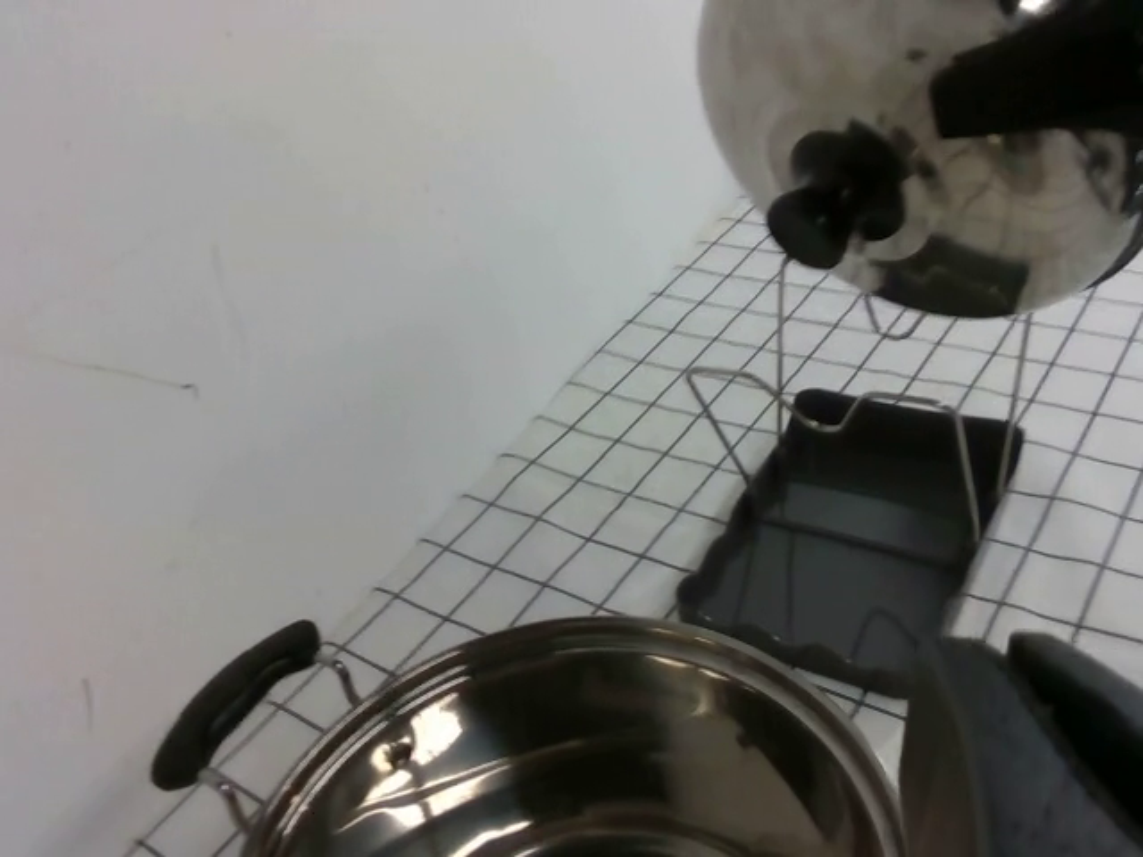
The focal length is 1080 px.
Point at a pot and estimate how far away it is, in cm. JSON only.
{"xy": [565, 736], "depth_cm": 45.8}
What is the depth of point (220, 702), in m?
0.403
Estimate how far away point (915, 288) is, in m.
0.417
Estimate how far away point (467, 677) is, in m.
0.443
